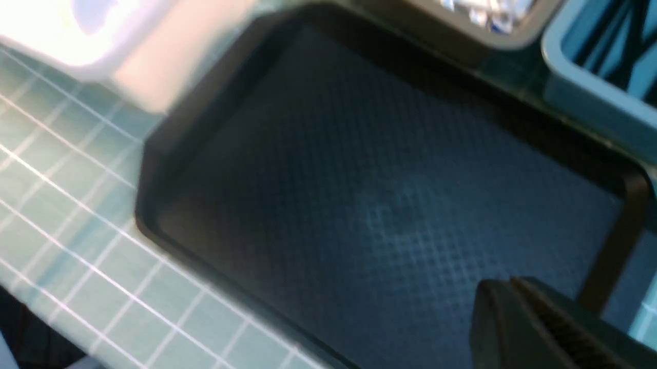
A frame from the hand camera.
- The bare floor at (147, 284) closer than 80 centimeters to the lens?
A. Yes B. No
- A
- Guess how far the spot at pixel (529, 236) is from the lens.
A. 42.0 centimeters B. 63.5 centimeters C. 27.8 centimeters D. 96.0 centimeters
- A
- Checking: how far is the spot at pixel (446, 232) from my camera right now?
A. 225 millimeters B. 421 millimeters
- B
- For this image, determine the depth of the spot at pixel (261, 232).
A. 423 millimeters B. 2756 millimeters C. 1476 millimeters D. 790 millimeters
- A
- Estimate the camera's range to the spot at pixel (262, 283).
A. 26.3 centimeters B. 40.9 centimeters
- B
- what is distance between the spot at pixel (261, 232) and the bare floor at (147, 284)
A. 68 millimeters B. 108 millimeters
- B
